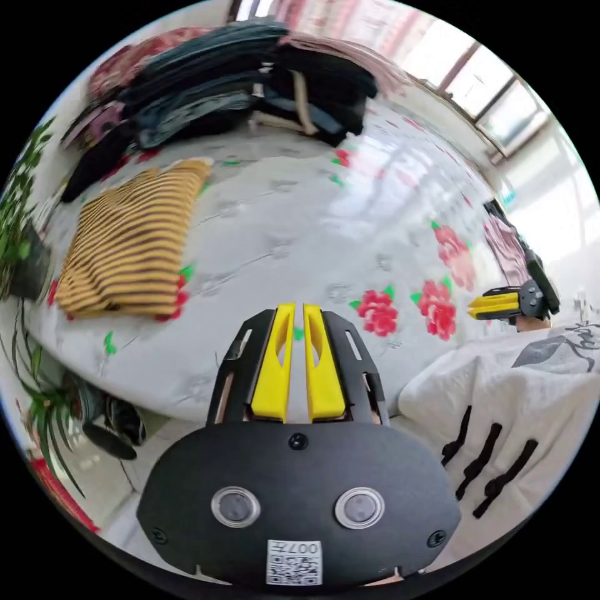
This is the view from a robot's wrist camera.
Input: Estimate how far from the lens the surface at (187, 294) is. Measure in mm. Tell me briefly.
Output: The surface at (187, 294) sits 226 mm from the camera.
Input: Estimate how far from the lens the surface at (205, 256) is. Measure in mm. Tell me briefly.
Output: The surface at (205, 256) sits 243 mm from the camera.
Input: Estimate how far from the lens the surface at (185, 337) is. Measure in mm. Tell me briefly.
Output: The surface at (185, 337) sits 213 mm from the camera.
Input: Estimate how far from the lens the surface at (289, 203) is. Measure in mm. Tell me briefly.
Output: The surface at (289, 203) sits 294 mm from the camera.
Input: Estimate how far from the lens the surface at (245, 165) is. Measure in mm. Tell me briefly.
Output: The surface at (245, 165) sits 299 mm from the camera.
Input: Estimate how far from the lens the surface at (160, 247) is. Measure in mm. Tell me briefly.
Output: The surface at (160, 247) sits 186 mm from the camera.
